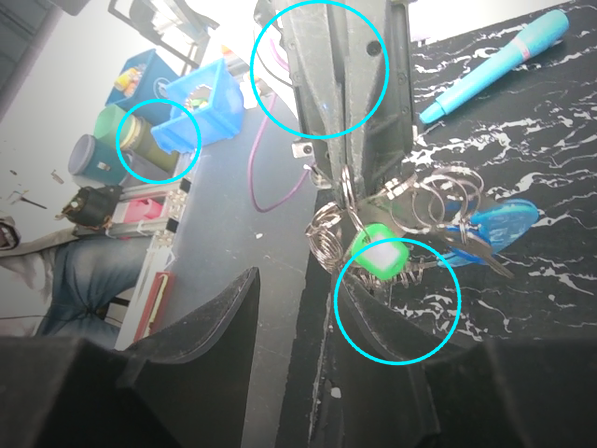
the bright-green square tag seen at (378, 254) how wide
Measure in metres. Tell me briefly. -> Close to 0.024 m.
